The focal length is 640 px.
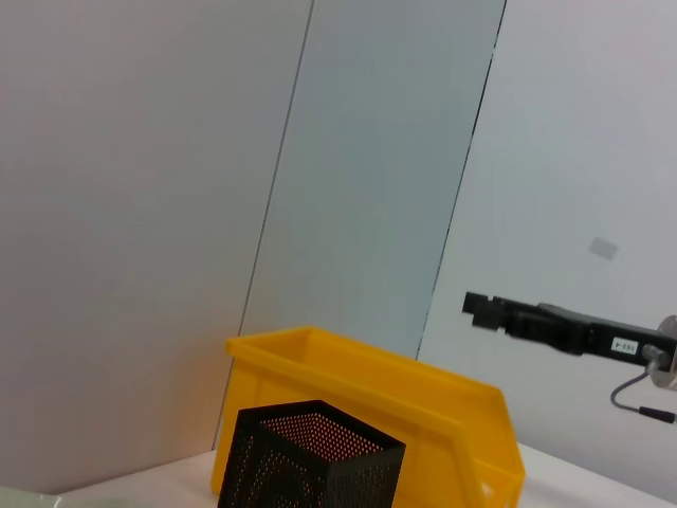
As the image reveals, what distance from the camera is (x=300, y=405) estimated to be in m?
0.408

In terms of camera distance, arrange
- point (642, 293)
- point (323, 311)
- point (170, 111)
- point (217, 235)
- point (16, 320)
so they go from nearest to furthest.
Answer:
point (16, 320), point (170, 111), point (217, 235), point (323, 311), point (642, 293)

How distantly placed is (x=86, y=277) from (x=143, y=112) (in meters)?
0.115

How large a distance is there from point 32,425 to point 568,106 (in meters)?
0.730

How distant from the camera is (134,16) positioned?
15.96 inches

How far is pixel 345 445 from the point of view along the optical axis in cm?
40.0

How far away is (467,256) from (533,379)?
18.7 cm

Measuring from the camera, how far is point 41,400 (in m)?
0.417

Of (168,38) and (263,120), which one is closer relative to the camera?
(168,38)

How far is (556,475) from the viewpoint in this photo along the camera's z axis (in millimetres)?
731

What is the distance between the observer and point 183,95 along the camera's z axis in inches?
17.80

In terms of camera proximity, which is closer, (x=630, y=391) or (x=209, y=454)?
(x=209, y=454)

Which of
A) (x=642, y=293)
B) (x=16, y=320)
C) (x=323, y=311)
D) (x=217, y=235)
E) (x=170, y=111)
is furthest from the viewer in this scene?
(x=642, y=293)

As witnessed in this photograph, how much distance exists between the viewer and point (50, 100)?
1.222 feet

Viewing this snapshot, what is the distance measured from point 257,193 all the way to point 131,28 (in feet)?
0.578

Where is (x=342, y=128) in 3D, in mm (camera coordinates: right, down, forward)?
(11, -125, 627)

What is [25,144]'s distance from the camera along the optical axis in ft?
1.203

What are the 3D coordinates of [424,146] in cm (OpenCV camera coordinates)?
(11.4, -13.5, 78.8)

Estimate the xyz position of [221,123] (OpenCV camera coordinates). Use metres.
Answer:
(-0.083, -0.101, 0.489)

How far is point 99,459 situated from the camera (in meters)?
0.473

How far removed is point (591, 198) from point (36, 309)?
687mm

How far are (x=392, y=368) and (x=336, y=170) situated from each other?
204mm

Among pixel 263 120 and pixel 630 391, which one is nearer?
pixel 263 120
